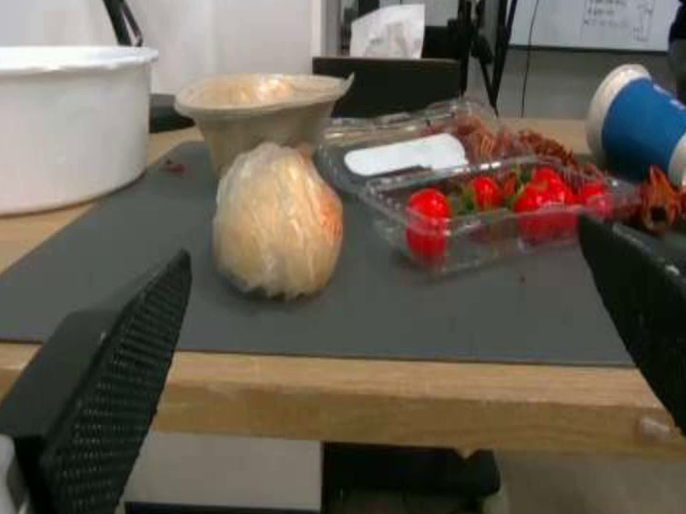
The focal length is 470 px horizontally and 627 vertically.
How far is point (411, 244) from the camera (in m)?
0.301
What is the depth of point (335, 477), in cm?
117.8
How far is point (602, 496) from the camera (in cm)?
120.4
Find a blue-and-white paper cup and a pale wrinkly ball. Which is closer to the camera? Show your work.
Blue-and-white paper cup: pixel (638, 127), depth: about 49.0 cm
Pale wrinkly ball: pixel (276, 224), depth: about 25.3 cm
Compare the depths: 25.3 < 49.0
Closer to the camera: pale wrinkly ball
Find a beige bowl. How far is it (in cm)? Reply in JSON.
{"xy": [245, 109], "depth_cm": 38.5}
